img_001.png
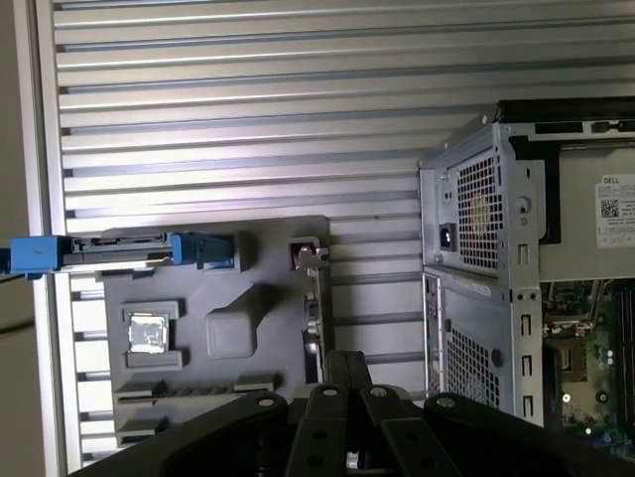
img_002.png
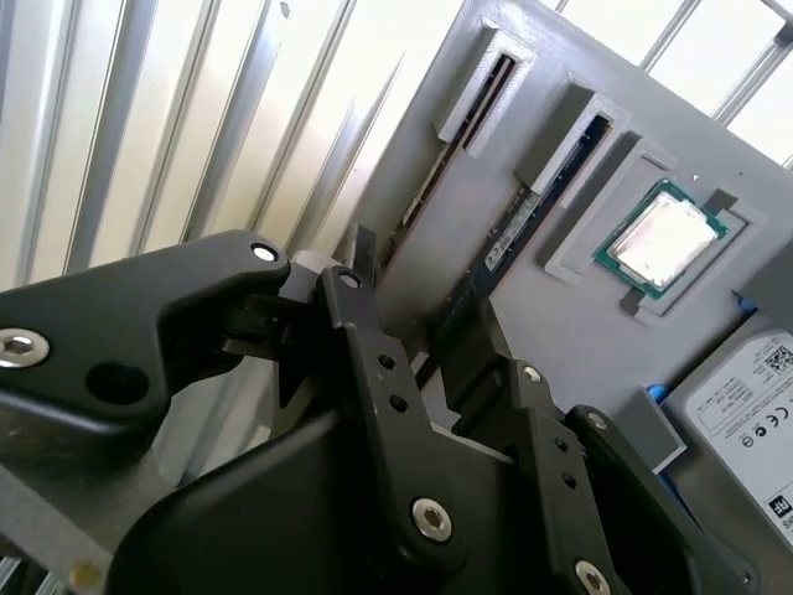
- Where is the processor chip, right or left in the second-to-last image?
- Left.
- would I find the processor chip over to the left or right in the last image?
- Right.
